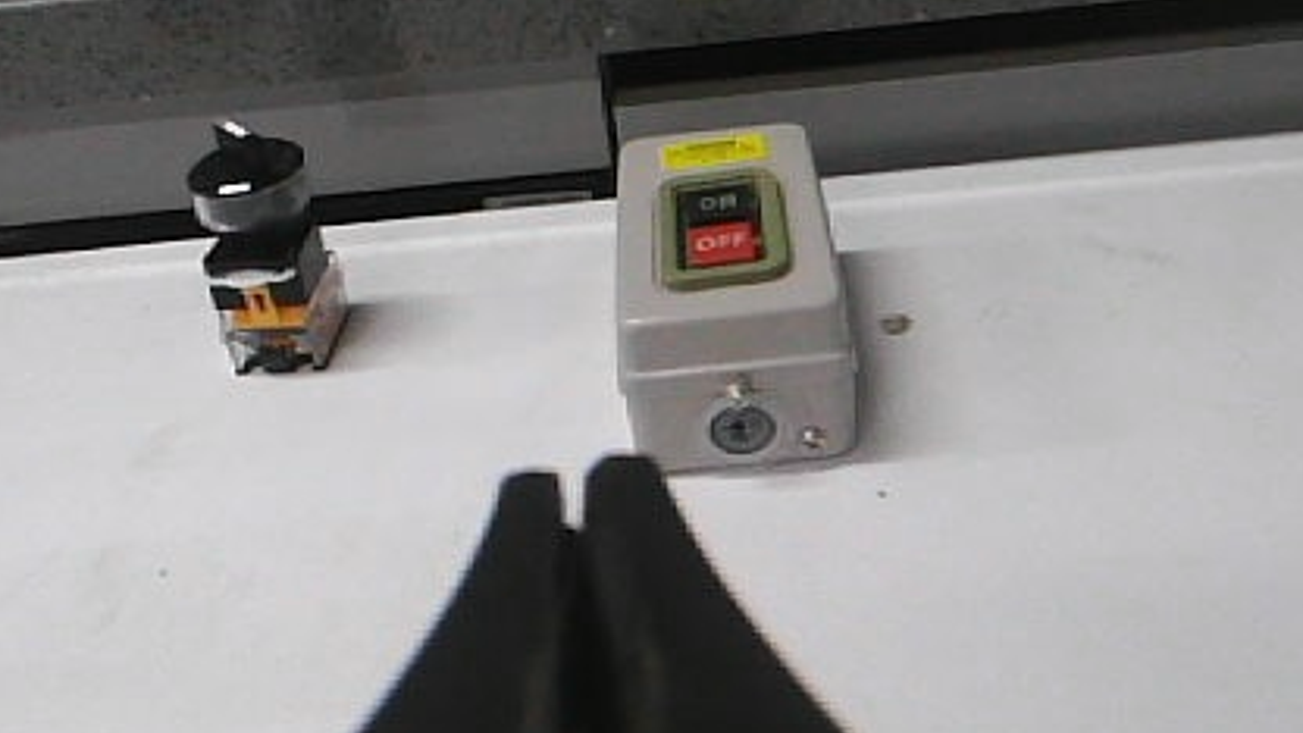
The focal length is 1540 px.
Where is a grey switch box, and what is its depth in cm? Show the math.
Position in the image: (734, 305)
Opposite edges: (618, 311), (839, 286)
Apparent size = √((839 - 618)² + (311 - 286)²) = 222 px
Real size ≈ 5.4 cm
Depth = focal length × real size / apparent size = 1540 × 5.4 / 222 = 37.5 cm
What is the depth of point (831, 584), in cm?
35.5
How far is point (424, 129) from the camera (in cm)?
53.4
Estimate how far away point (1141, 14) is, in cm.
50.1
